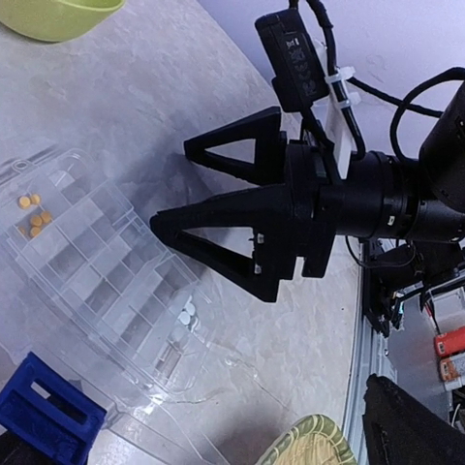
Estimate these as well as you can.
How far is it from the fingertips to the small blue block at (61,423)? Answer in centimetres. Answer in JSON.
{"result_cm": 4.9}
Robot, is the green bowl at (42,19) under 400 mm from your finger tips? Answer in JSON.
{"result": true}
